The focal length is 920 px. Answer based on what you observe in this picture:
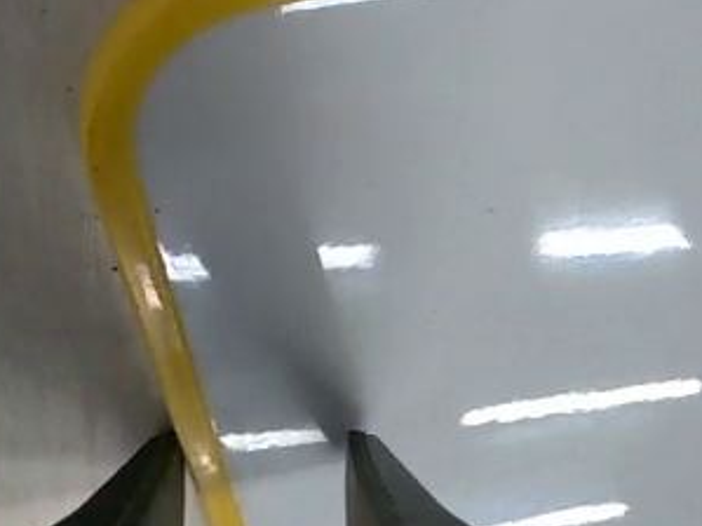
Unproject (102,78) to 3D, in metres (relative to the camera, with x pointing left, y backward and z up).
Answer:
(0.028, -0.100, 0.020)

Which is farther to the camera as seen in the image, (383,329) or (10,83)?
(383,329)

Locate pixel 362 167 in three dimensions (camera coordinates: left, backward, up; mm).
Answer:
(-1, -120, 12)

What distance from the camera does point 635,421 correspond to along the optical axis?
18.3cm

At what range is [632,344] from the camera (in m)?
0.165

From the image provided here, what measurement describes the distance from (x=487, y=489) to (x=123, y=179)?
4.27 inches

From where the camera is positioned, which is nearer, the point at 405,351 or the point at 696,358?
the point at 405,351

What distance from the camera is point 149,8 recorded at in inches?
3.82

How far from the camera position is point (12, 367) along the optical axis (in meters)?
0.124

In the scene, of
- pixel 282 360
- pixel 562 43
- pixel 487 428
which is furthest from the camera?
pixel 487 428

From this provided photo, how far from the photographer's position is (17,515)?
14.6cm

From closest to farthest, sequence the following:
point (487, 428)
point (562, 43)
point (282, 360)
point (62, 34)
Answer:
point (62, 34)
point (562, 43)
point (282, 360)
point (487, 428)

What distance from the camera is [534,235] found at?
0.140 m

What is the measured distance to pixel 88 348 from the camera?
126mm

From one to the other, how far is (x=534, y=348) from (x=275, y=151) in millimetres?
66

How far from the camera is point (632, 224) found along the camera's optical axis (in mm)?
144

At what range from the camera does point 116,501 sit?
0.349ft

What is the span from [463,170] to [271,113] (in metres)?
0.030

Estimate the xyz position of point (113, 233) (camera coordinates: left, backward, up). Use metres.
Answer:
(0.030, -0.114, 0.004)

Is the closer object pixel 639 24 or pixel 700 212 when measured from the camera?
pixel 639 24

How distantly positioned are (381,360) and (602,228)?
1.54 inches

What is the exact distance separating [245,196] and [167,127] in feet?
0.047
